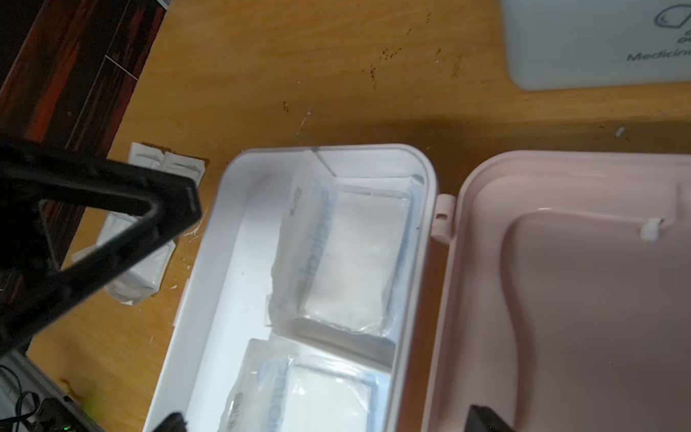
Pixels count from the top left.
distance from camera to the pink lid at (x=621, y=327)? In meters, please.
0.156
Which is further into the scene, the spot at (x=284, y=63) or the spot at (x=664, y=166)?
spot at (x=284, y=63)
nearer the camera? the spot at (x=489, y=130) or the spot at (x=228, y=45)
spot at (x=489, y=130)
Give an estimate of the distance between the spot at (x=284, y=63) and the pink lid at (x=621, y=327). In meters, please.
0.439
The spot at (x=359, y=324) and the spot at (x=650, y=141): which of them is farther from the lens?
spot at (x=650, y=141)
